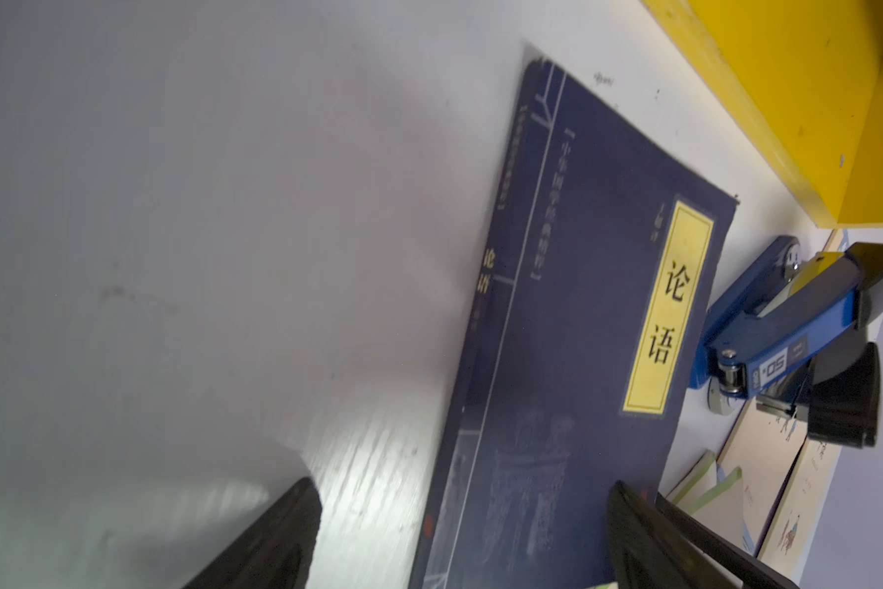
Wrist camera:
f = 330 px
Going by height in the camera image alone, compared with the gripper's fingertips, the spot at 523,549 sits lower.
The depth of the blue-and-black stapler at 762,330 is 185 mm.
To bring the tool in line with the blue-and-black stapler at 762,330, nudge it right.
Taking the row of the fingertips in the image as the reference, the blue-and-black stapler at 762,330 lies above it.
